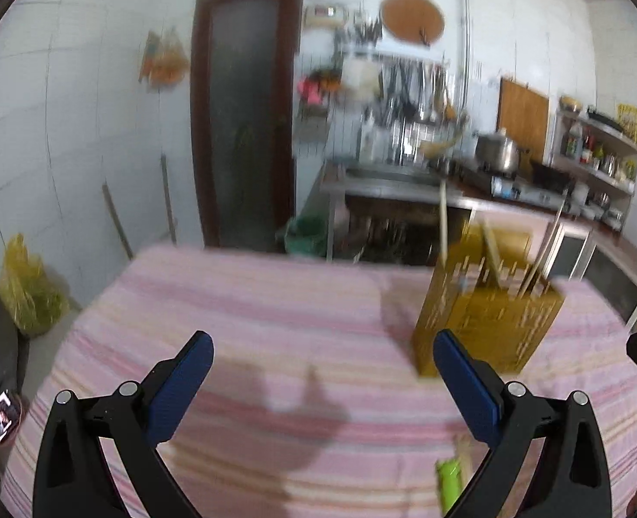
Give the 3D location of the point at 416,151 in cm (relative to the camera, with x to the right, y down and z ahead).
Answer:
(52.8, -58.0, 129.8)

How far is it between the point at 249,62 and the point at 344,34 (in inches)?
21.04

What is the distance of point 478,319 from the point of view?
0.719 feet

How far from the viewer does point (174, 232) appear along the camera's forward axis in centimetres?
168.2

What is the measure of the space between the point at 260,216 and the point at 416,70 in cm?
126.5

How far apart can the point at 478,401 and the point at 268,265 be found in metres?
0.410

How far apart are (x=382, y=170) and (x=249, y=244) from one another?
3.306ft

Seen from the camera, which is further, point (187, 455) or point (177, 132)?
point (177, 132)

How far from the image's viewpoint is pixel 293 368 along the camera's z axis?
28.1 cm

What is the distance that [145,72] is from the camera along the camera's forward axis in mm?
1009

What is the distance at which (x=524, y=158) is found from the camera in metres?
1.231

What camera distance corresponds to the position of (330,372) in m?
0.279

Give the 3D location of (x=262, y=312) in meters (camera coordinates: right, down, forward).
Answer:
(-0.075, 0.073, 0.354)

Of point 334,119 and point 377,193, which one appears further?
point 334,119

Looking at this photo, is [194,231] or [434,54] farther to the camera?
[194,231]

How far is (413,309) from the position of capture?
36.8 centimetres

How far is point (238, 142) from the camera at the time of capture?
1415 mm

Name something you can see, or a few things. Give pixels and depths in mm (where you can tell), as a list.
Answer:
- yellow bag (27, 294)
- yellow slotted utensil holder (487, 312): 214 mm
- pink striped tablecloth (244, 312): 350 mm
- dark door (244, 121): 1347 mm
